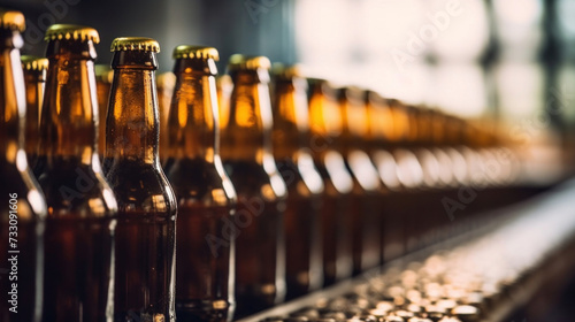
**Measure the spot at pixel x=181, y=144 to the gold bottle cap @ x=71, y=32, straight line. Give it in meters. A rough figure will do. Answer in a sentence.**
From the spot at pixel x=181, y=144 to the gold bottle cap @ x=71, y=32 it is 0.15 m.

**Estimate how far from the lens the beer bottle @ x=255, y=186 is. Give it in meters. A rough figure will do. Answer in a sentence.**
The range from the camera to the beer bottle @ x=255, y=186 is 0.91 m.

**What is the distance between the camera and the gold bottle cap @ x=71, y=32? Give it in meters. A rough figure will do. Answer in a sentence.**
The camera sees the gold bottle cap @ x=71, y=32 at a depth of 0.68 m.

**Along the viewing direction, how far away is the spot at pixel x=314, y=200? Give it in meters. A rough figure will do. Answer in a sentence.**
The camera sees the spot at pixel x=314, y=200 at a depth of 1.03 m.

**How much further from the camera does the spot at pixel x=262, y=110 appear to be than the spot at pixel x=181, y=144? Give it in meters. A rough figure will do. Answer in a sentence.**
The range offset of the spot at pixel x=262, y=110 beyond the spot at pixel x=181, y=144 is 0.13 m.

